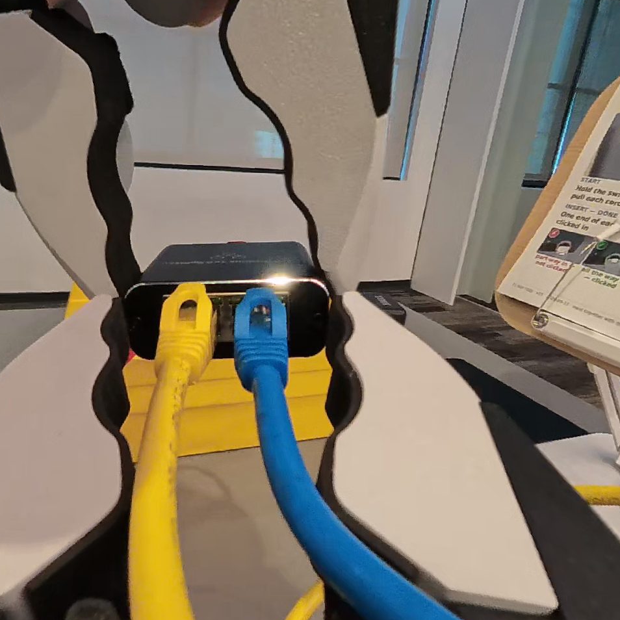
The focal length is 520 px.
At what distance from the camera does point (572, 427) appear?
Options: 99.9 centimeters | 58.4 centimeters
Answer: 58.4 centimeters
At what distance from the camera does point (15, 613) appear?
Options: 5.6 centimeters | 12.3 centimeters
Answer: 5.6 centimeters
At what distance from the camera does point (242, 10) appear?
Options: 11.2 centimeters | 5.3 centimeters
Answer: 11.2 centimeters
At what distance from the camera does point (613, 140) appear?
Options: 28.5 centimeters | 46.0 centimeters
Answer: 46.0 centimeters
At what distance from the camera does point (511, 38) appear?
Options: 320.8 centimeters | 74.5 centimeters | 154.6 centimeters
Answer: 320.8 centimeters
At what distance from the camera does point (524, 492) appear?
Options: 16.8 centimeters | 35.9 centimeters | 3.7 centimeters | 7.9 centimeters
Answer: 7.9 centimeters
